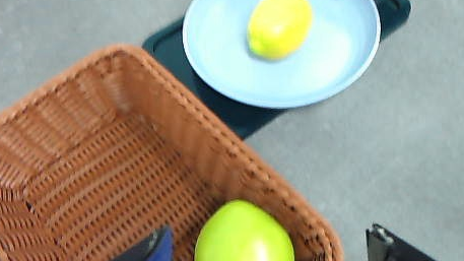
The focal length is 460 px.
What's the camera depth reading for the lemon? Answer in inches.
17.3
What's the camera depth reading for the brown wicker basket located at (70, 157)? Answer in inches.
16.9
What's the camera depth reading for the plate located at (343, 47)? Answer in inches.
19.0
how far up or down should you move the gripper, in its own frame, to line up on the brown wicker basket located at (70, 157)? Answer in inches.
down by 3.5
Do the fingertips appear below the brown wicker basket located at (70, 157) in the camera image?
yes
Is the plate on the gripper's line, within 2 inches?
no
